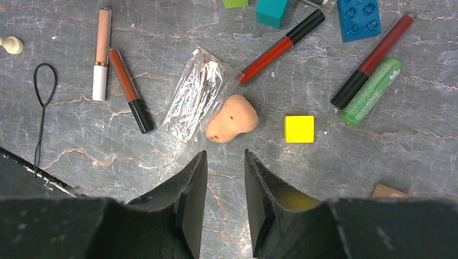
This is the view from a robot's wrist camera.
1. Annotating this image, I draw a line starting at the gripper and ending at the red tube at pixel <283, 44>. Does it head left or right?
Right
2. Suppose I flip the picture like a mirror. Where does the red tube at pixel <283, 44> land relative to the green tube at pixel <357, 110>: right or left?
Right
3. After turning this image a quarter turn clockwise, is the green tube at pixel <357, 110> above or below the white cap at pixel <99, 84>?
Below
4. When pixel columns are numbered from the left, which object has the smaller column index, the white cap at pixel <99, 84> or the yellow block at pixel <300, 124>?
The white cap
